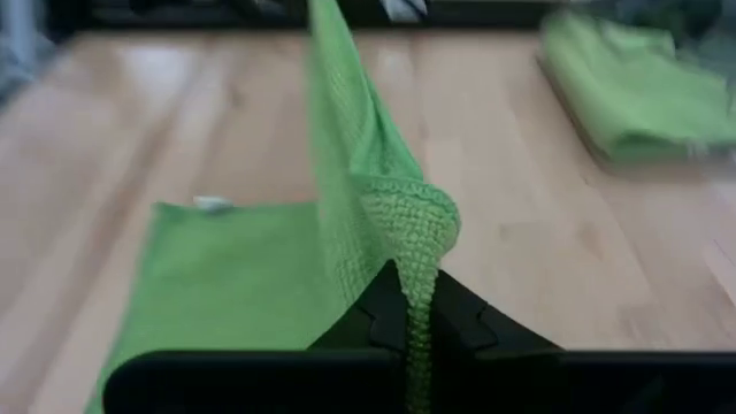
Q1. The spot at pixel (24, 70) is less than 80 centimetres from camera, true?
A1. yep

